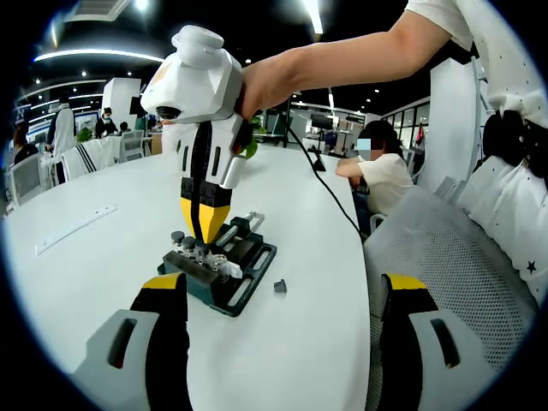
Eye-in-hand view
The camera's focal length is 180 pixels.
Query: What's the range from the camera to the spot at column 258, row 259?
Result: That's 27.4 cm.
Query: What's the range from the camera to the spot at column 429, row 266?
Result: That's 17.7 cm.
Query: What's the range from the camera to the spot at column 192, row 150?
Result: That's 16.8 cm.
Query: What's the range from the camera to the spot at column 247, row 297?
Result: That's 20.0 cm.
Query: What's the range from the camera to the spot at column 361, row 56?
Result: That's 13.6 cm.
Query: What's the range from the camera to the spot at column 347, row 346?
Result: That's 14.3 cm.
